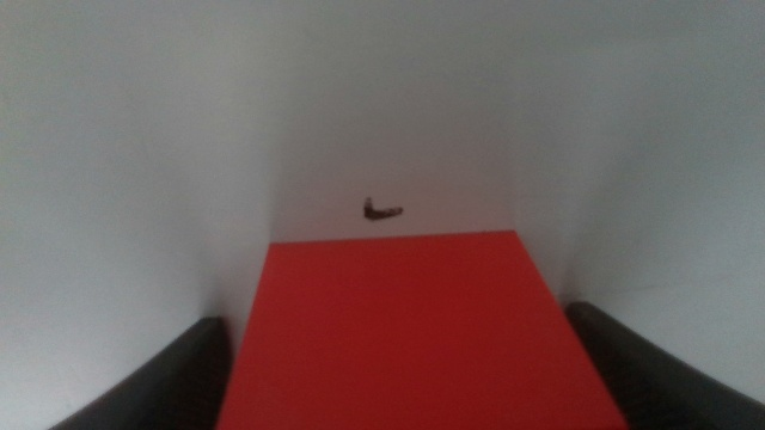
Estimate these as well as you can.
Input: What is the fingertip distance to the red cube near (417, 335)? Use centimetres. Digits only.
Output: 3.9
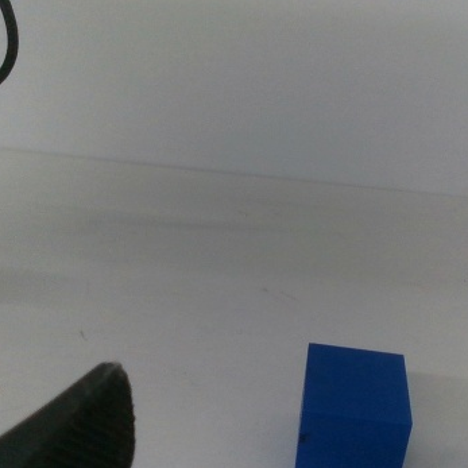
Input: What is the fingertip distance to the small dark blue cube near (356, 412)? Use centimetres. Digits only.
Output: 15.4
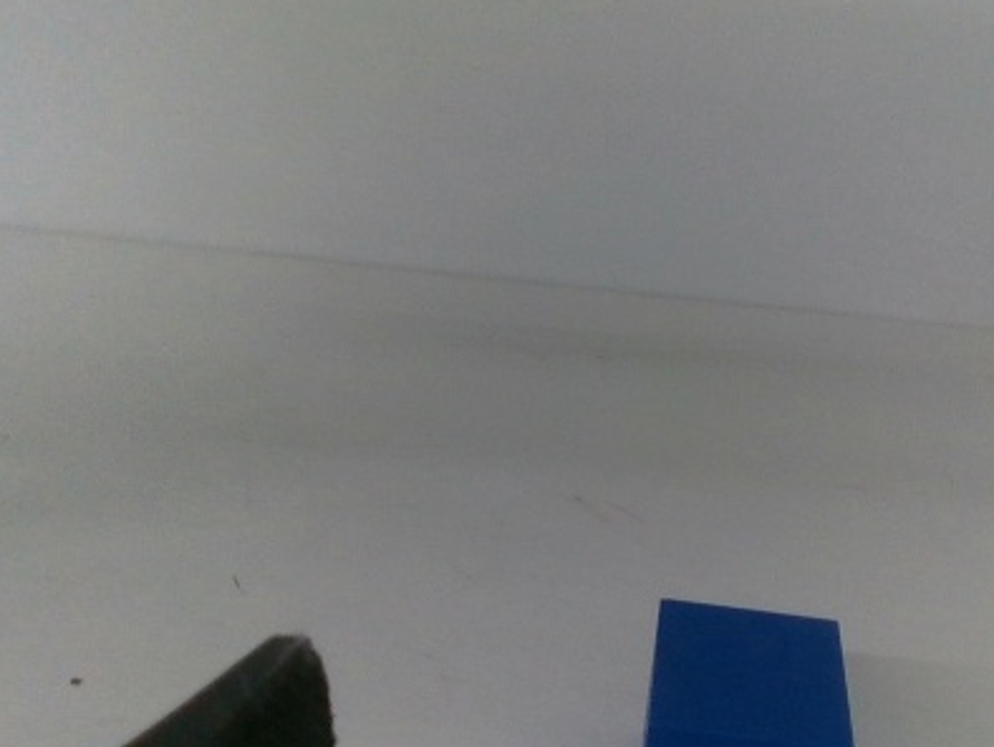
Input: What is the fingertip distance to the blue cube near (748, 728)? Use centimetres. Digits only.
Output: 15.5
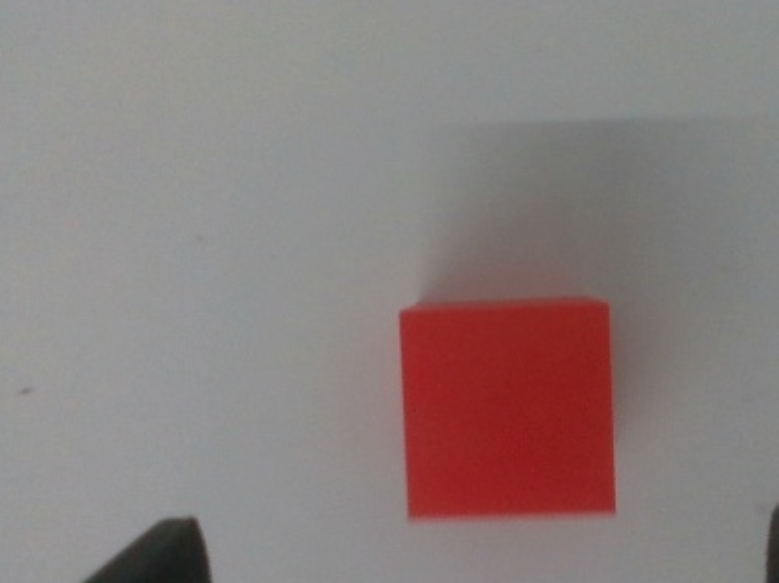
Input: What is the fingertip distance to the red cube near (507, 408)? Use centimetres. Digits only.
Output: 9.0
